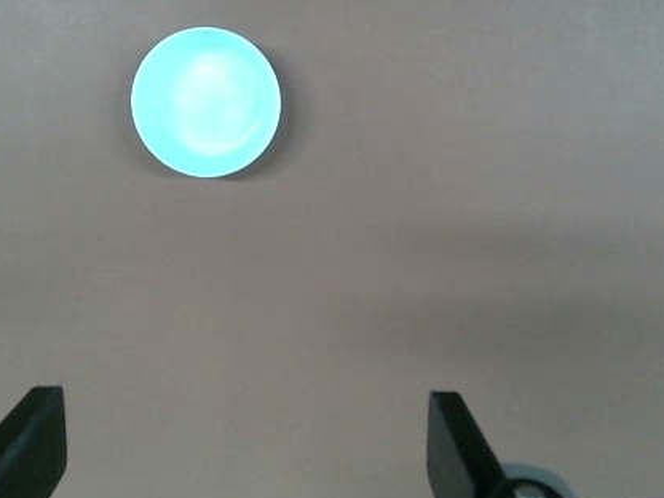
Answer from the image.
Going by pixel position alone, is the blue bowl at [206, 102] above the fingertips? yes
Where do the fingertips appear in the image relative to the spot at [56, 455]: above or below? above
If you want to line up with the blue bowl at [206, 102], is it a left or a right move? left
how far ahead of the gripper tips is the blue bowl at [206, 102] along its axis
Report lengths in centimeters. 38.0
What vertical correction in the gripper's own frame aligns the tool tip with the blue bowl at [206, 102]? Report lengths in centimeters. 8.2 up
